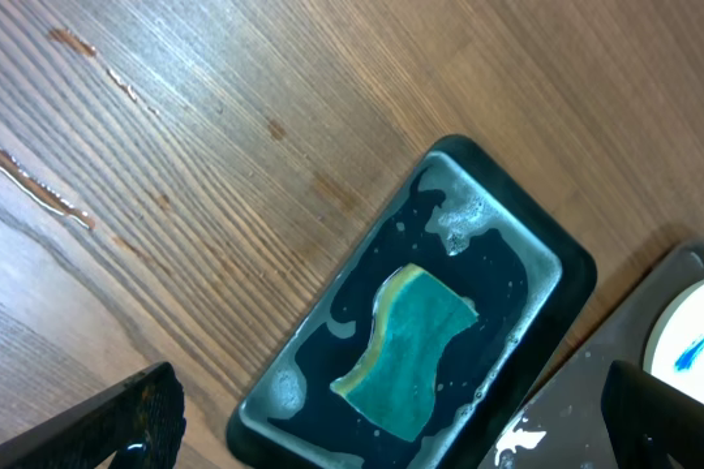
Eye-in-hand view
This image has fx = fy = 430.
What sign is the tray seen at (460, 226)'s horizontal offset from centre if leftward counts as positive, positive or negative? negative
If the frame stays fixed, which way must the picture move to put the tray seen at (460, 226) in the centre, left or right? left
